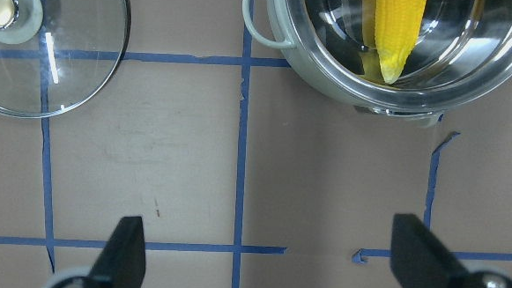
How much reach is still needed along the approach axis to get level with the pot @ x=460, y=61?
(A) 188cm
(B) 98cm
(C) 26cm
(D) 51cm
=> (C)
tell me up or down in the wrist image to point at the pot @ x=460, y=61
(A) down
(B) up
=> (B)
need to line the fingers up with the pot @ x=460, y=61, which way, left or right?
(A) right
(B) left
=> (A)
